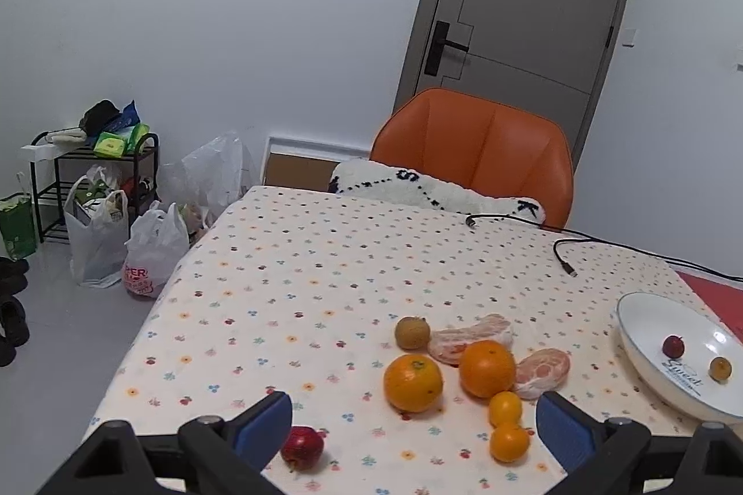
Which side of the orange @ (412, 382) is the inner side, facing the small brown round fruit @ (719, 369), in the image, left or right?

right

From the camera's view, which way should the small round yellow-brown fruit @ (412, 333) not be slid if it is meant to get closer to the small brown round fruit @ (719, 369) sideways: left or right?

left

